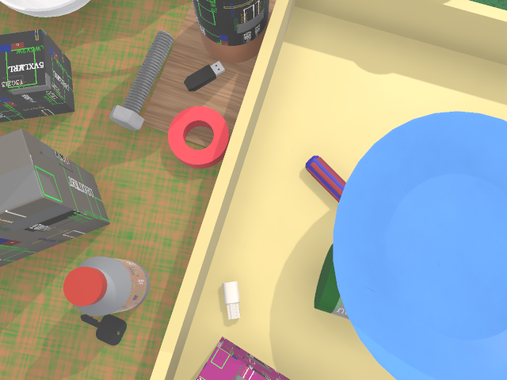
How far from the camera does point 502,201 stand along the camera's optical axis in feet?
1.473

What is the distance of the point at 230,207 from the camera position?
505mm

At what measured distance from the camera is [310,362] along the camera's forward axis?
476 mm

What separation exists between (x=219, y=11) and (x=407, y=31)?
0.718ft

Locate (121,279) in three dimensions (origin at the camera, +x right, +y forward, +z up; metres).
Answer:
(-0.110, 0.405, -0.075)

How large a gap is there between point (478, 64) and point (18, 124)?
0.507 metres

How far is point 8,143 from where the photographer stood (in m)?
0.355

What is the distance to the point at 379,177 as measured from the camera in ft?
1.391

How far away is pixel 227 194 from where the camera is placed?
45.4cm

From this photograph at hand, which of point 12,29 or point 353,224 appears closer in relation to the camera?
point 353,224

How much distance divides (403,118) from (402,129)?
0.332 ft

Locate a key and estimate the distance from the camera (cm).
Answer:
[107, 328], 48.4 cm

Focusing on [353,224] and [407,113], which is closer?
[353,224]

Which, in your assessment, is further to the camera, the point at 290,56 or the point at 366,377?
the point at 290,56

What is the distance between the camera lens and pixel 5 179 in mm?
350

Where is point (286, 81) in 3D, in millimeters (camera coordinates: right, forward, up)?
(36, 531, 119)

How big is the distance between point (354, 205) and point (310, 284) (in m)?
0.117

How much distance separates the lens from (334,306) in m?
0.435
